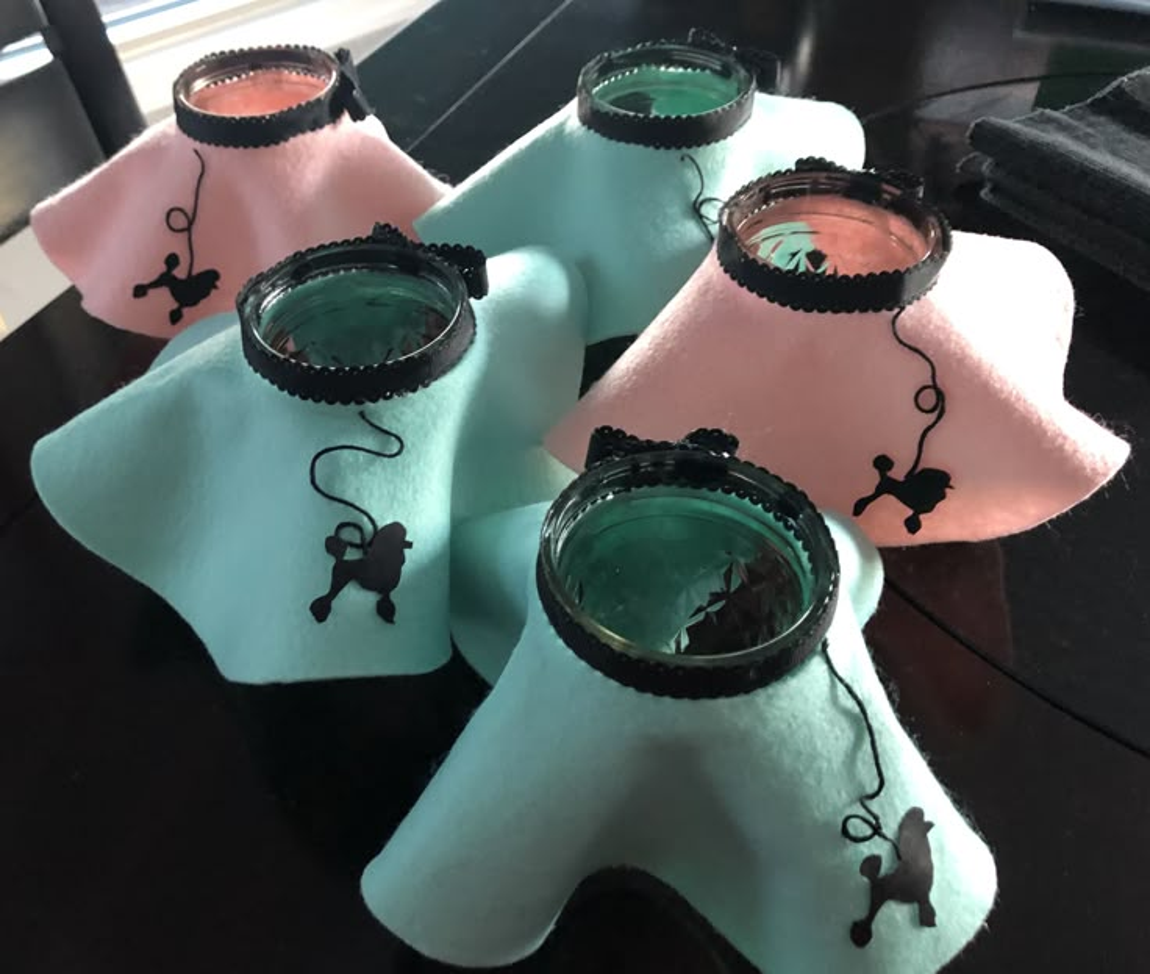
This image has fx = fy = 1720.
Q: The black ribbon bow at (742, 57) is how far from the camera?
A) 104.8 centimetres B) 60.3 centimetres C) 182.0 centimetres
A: B
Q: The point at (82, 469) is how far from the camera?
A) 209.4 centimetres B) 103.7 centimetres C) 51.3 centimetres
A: C
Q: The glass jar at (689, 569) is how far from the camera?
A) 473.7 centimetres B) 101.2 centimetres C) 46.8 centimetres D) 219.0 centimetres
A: C
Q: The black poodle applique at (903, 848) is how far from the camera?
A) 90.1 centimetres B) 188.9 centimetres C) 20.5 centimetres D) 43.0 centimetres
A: D
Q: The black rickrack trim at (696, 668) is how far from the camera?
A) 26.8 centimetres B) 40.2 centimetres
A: B
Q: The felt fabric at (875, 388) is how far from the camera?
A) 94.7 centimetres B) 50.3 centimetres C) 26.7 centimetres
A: B
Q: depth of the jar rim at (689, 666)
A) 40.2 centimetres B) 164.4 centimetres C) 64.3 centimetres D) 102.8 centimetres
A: A
